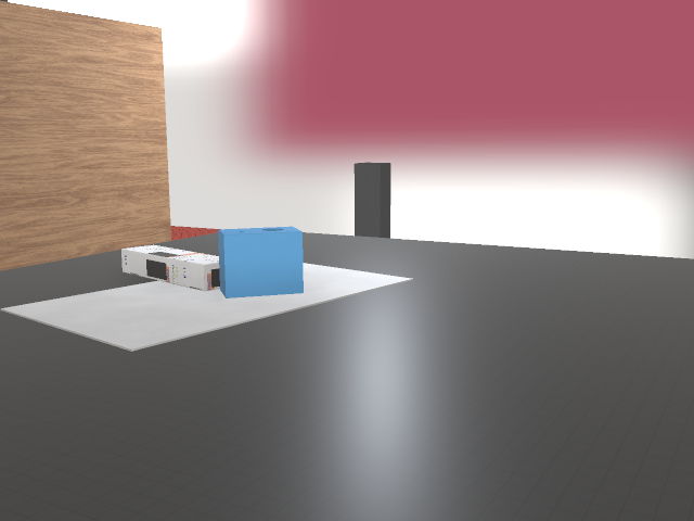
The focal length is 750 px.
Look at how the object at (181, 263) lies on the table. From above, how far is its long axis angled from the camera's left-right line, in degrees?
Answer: 44 deg
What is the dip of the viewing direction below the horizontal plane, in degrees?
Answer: 9 deg
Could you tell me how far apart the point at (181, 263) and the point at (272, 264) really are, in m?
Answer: 0.11 meters
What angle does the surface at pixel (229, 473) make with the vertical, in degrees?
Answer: 90 deg
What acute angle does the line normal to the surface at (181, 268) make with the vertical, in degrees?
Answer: 90 deg
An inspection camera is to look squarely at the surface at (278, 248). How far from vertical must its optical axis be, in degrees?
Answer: 90 deg
